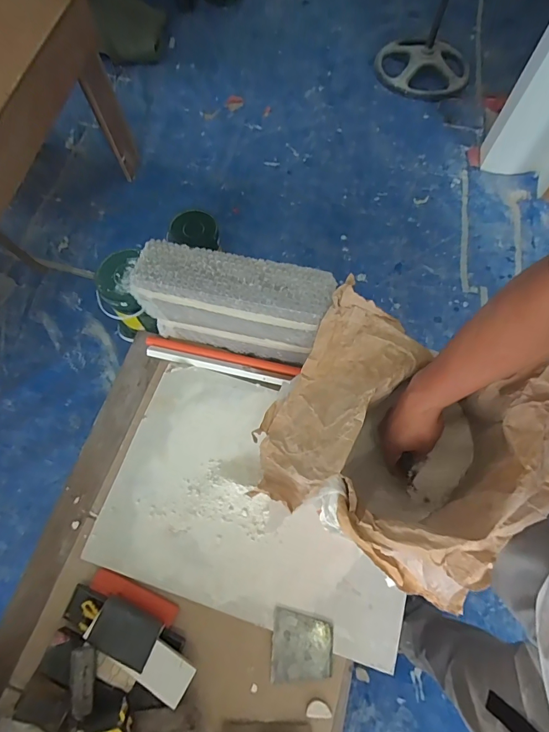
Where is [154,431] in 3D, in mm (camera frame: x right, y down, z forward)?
(-241, 131, 785)

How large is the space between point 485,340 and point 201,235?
4.040 ft

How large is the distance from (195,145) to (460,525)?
6.801ft

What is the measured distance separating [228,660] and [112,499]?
34.1cm

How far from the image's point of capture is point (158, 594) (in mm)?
680

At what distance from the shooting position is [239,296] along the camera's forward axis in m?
0.633

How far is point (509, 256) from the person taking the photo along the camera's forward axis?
5.361 feet

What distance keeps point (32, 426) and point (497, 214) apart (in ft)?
6.725

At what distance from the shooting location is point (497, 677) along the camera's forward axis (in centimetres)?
62.6

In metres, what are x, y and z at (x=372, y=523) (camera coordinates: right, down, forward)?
(0.112, 0.179, 0.445)

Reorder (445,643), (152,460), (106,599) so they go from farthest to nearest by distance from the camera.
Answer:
1. (445,643)
2. (152,460)
3. (106,599)

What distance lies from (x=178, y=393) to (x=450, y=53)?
2585 mm

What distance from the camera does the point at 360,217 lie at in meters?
1.735

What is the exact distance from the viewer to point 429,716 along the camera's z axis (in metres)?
1.037

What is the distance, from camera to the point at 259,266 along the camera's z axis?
653mm

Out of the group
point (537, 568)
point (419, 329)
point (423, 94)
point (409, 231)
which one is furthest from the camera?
point (423, 94)

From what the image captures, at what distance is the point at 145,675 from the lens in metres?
0.604

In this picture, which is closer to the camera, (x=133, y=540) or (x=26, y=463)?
(x=133, y=540)

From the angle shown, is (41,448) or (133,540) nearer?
(133,540)

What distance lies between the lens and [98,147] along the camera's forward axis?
2033 millimetres

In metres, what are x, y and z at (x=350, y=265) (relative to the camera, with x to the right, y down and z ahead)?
(0.313, -0.416, 1.617)

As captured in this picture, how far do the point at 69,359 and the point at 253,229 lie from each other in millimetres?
880
